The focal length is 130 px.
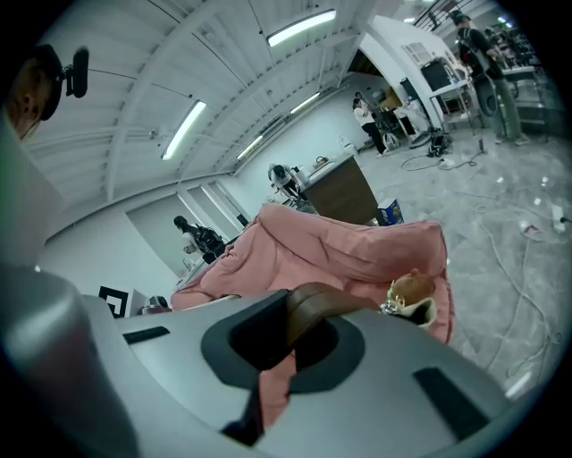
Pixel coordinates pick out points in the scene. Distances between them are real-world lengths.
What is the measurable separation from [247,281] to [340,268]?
0.362 metres

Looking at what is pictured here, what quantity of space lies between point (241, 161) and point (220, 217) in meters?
2.275

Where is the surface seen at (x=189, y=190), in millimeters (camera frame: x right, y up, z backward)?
(-2779, 995, -3262)

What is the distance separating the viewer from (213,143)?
2.922 m

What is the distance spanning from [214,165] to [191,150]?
5.204 ft

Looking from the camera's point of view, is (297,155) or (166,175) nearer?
(166,175)

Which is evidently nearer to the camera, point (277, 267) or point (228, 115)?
point (277, 267)

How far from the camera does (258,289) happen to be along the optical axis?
491 mm

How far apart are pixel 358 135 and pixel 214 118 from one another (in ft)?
14.361

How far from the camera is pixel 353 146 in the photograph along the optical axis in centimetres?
396.9

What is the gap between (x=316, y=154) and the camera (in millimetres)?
4242

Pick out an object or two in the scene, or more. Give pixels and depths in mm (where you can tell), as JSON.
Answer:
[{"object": "seat", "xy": [340, 246], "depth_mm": 463}, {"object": "charm", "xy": [411, 289]}]

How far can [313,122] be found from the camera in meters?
3.786

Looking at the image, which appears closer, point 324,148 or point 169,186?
point 169,186

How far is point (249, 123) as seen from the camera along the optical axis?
330.0 cm

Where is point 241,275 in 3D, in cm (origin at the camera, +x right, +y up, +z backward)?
(-17.3, -18.9, -48.4)

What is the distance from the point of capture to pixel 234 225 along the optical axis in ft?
13.433

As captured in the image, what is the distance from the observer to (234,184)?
4.716 metres
